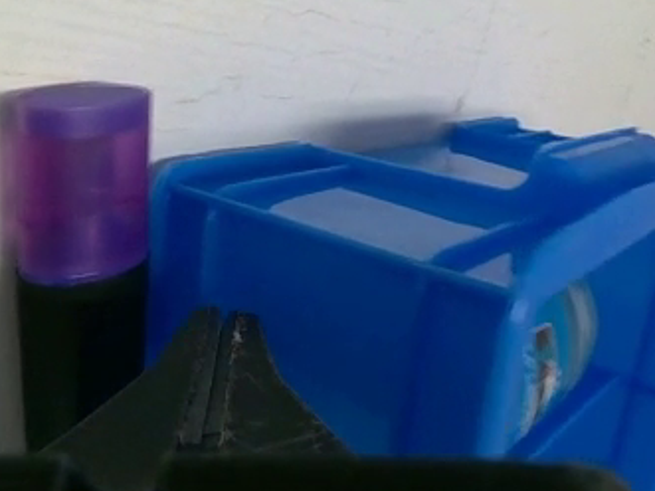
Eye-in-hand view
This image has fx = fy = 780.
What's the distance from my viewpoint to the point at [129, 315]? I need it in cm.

15.2

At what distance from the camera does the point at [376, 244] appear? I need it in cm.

13.8

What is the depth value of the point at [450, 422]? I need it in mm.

126

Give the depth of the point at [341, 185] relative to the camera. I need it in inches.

7.3

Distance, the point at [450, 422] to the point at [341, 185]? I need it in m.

0.076

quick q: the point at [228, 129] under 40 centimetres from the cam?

Yes

